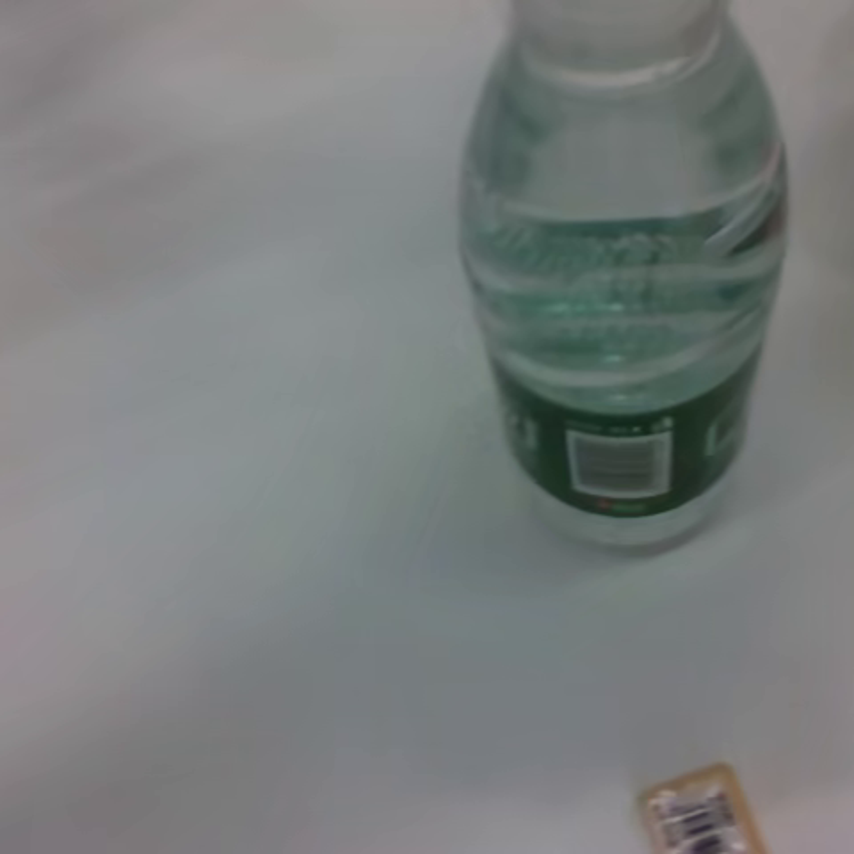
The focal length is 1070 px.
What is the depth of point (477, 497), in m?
0.284
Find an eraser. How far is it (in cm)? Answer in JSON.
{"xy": [694, 815], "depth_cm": 23.1}
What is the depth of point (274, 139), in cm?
35.0
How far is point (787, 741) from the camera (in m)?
0.246
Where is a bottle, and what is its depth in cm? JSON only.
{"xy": [627, 285], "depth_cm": 17.7}
